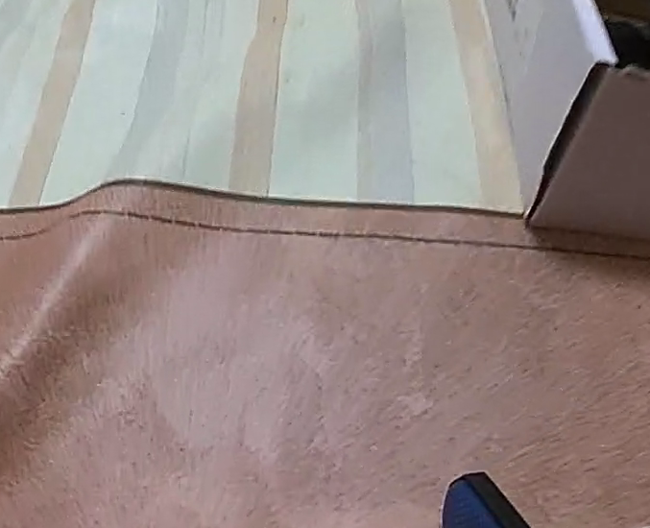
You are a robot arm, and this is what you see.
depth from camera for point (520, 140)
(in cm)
17.7
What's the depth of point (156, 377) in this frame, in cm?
15.1
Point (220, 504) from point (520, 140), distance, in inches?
5.4
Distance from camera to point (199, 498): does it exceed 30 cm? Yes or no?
no
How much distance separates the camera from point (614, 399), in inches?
5.9
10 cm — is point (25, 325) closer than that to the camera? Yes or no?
no
